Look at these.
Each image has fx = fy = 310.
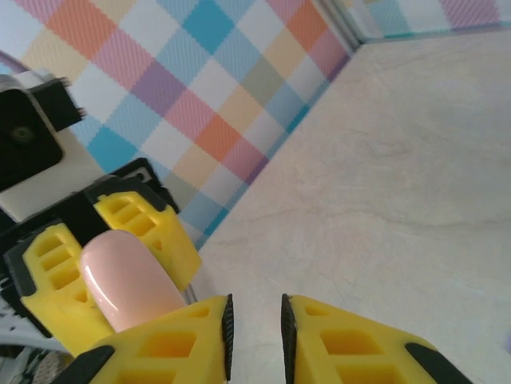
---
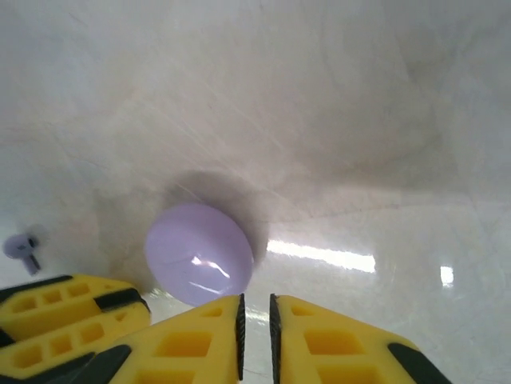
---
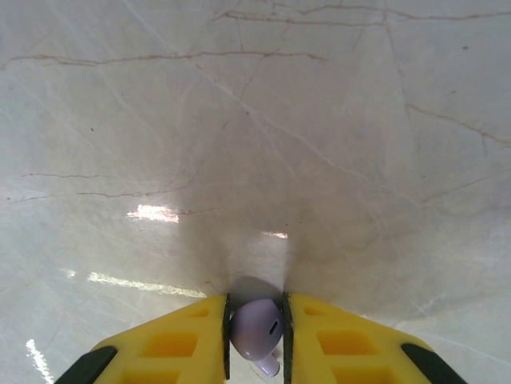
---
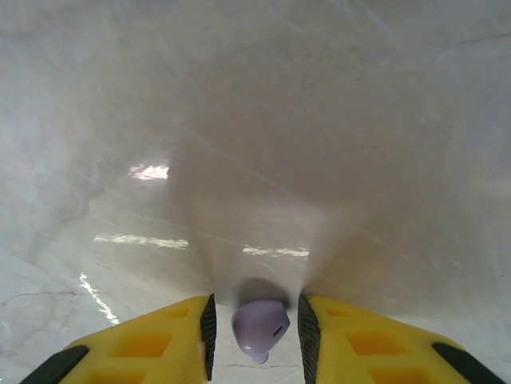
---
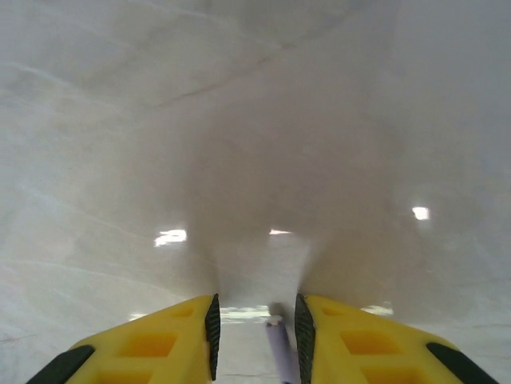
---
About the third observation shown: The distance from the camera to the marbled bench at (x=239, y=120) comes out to 7 cm.
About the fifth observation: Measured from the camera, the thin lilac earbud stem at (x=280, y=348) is 10 cm away.
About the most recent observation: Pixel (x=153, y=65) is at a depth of 7 cm.
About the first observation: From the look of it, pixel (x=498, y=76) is 45 cm from the camera.
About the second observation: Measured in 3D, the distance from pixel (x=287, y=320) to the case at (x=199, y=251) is 6 cm.
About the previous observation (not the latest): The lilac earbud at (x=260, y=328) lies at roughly 9 cm from the camera.
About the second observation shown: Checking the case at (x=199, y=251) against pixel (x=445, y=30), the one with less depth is pixel (x=445, y=30).
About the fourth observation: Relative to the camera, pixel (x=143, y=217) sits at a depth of 8 cm.
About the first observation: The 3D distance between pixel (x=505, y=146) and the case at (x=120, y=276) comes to 47 cm.
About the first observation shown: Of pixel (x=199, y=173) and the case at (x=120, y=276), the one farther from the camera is pixel (x=199, y=173).
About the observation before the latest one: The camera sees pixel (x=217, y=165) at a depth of 7 cm.
